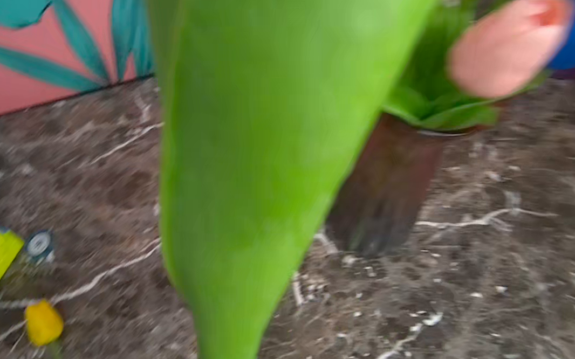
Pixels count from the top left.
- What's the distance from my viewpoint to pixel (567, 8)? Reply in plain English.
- Close to 6.7 inches.
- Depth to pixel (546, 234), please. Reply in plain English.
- Somewhere near 19.0 inches.
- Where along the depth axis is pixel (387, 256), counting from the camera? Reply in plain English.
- Close to 17.8 inches.
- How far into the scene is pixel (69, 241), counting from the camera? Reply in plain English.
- Looks like 16.9 inches.
